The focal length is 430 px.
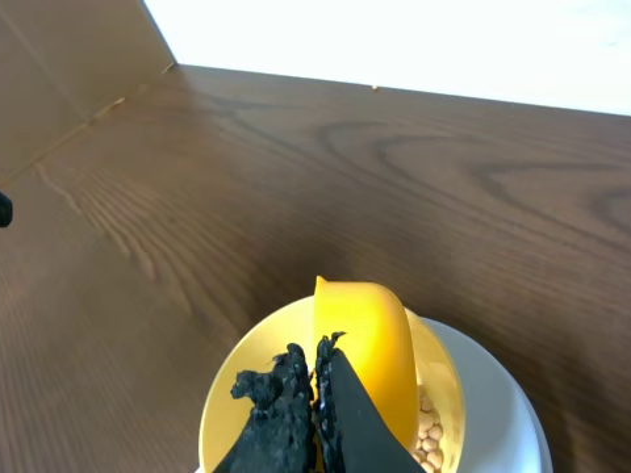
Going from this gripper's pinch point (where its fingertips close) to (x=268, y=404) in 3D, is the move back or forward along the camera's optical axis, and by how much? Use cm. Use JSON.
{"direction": "back", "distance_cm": 2.0}

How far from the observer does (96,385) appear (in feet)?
1.142

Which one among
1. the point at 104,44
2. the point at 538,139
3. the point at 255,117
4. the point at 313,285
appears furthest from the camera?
the point at 104,44

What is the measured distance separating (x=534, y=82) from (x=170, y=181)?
0.424 m

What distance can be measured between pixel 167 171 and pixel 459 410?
1.634 feet

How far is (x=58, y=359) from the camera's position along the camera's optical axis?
1.263 ft

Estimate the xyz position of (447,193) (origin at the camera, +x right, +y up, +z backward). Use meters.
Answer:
(0.113, 0.037, -0.372)

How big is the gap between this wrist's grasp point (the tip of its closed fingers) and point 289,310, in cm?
13.7

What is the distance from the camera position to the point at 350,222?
1.267 ft

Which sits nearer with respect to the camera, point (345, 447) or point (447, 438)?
point (345, 447)

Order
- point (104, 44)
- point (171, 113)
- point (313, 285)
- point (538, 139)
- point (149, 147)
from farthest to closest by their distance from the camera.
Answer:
point (104, 44) > point (171, 113) > point (149, 147) > point (538, 139) > point (313, 285)

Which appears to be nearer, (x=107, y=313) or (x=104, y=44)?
(x=107, y=313)

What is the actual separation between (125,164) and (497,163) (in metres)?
0.509

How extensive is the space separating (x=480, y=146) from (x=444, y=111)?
7.6cm

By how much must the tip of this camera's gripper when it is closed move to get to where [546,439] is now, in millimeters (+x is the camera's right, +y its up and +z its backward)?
(124, -72, -131)

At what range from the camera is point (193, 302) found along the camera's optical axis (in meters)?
0.379

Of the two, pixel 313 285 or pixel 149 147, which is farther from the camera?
pixel 149 147

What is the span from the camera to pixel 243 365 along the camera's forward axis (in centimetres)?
22.5

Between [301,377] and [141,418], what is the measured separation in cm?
28.4

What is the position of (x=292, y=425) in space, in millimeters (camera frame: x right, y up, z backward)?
(-4, -30, -68)

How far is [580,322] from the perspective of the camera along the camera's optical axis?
26.2 centimetres

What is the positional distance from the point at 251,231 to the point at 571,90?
318 mm

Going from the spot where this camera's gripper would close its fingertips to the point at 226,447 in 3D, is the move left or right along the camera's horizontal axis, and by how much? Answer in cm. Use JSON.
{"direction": "left", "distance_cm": 3.9}

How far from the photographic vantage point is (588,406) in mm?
231

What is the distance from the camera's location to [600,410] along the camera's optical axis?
0.747 feet

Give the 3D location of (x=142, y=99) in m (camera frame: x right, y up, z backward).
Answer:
(-0.331, 0.263, -0.798)

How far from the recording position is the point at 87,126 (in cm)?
79.1
